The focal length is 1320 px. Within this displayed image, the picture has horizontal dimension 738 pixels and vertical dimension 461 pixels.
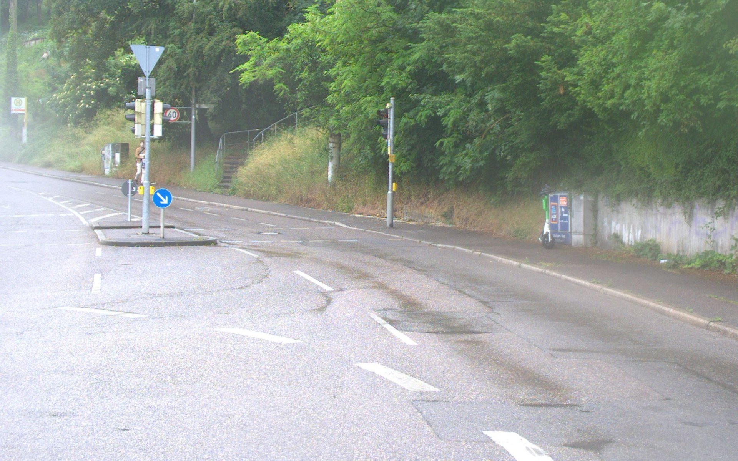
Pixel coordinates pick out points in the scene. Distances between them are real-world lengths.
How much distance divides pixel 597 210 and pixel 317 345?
14.8m

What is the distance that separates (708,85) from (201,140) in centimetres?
3886

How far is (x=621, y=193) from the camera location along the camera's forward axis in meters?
25.5

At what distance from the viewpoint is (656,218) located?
24208 millimetres

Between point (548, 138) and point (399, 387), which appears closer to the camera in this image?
point (399, 387)

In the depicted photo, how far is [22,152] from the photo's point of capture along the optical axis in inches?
2766

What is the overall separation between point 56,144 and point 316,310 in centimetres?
5435

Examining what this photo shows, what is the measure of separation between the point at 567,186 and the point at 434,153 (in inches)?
226

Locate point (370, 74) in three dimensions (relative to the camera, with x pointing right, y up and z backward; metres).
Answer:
(0.11, 4.01, -35.17)

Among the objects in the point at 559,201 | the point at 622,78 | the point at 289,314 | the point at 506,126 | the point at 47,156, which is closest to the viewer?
the point at 289,314

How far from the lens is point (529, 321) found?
15390 millimetres

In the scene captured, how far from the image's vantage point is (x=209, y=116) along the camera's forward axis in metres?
56.3

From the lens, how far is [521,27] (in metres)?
25.9

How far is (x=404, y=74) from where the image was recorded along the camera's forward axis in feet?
113

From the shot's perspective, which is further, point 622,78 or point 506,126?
point 506,126

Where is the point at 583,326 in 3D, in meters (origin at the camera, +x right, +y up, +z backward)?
(2.45, -1.13, -14.85)

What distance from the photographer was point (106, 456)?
7663 mm

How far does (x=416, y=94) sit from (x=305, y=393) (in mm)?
25774

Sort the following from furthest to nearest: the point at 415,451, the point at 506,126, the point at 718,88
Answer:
the point at 506,126 → the point at 718,88 → the point at 415,451

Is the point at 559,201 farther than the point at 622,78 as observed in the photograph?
Yes

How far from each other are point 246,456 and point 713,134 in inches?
595

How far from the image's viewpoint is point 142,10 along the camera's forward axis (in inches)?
2144

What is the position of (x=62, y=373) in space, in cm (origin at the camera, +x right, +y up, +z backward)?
(-256, -123, -1109)
